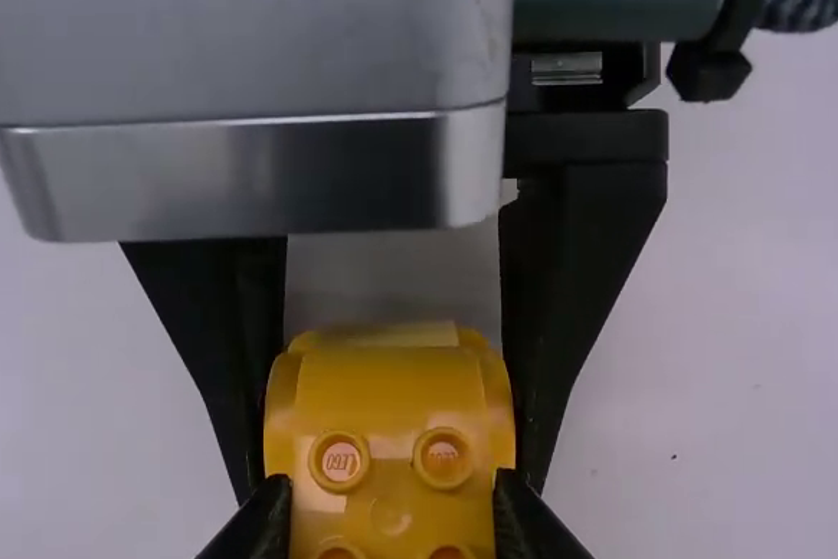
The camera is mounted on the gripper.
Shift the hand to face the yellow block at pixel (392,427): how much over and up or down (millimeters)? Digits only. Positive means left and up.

[1, 14]

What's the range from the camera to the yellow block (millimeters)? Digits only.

91

